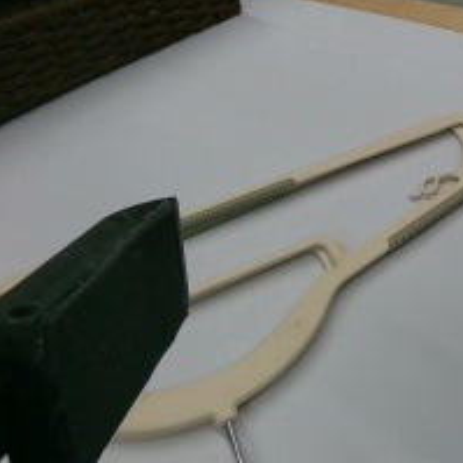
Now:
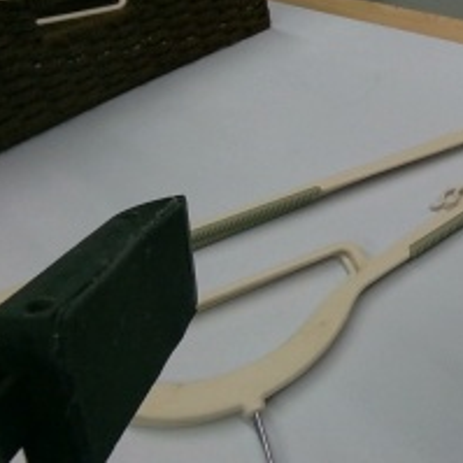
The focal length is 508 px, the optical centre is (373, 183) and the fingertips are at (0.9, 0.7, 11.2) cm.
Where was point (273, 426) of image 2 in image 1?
[246, 434]
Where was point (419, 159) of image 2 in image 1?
[397, 147]
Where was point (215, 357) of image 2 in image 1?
[185, 361]
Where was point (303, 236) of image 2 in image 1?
[277, 230]
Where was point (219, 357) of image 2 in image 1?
[190, 361]
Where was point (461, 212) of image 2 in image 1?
[442, 202]
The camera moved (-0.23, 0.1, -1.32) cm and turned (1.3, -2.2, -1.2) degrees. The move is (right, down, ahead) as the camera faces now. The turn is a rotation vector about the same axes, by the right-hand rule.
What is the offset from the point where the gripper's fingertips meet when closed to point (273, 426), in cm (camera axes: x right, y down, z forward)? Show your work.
Same point in image 1: (246, 434)
Lens distortion: small
Corrected for the turn = (246, 434) rotated by (-1.3, 2.2, 1.2) degrees = (260, 444)
Disparity in y = 444 - 426 = 18 px
Pixels from centre = 444 - 183 = 261 px
Depth = (focal length * move down - pixels from centre * move ahead) / disparity = (508 * 0.1 - 261 * (-1.32)) / 18 = (50.8 - (-344.52)) / 18 = 395.32 / 18 = 22.0 cm
Right of the camera ~ -4.4 cm
Down from the camera ~ 10.7 cm
From the fingertips = (right, down, depth) - fingertips = (-4.4, 10.7, 22.0) - (0.9, 0.7, 11.2) = (-5.3, 10.0, 10.8) cm
Between the fingers? no
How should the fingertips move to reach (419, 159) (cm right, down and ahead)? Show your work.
Same point in image 1: (397, 147)
Lens distortion: small
Corrected for the turn = (397, 147) rotated by (-1.3, 2.2, 1.2) degrees = (417, 159)
Disparity in x = 417 - 419 = -2 px, too small to triangulate
Depth by eye ~ 35.1 cm
Right of the camera = (x - centre x) * depth / focal length = (419 - 373) * 35.1 / 508 = 3.2 cm
Down from the camera = (y - centre y) * depth / focal length = (159 - 183) * 35.1 / 508 = -1.7 cm
From the fingertips = (right, down, depth) - fingertips = (3.2, -1.7, 35.1) - (0.9, 0.7, 11.2) = (2.3, -2.4, 23.9) cm
Between the fingers? no
